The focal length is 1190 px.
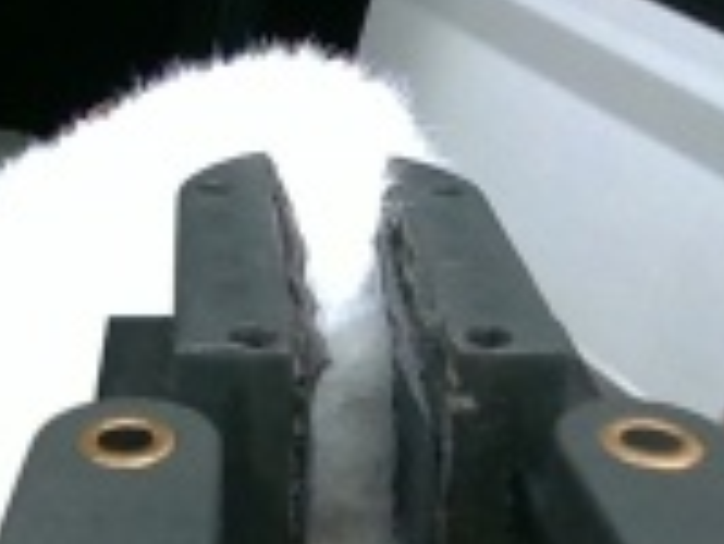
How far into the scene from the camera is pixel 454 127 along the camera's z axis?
1.700m

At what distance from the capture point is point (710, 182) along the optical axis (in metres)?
1.444

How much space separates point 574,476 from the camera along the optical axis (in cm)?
7.0

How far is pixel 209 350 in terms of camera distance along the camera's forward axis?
8.0cm

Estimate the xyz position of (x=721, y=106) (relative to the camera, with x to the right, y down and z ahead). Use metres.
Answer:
(0.406, -0.193, 1.399)

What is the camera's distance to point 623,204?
1.541m

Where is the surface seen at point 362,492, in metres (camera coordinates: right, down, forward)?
(0.000, 0.018, 0.100)

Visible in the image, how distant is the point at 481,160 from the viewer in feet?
5.537

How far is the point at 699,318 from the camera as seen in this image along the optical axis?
1519 millimetres

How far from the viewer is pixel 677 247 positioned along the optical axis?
1.506 meters

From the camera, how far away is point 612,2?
57.27 inches

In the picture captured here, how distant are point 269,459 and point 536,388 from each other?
0.018 metres

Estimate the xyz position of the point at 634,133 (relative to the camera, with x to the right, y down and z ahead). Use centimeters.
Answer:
(33.0, -17.4, 149.8)
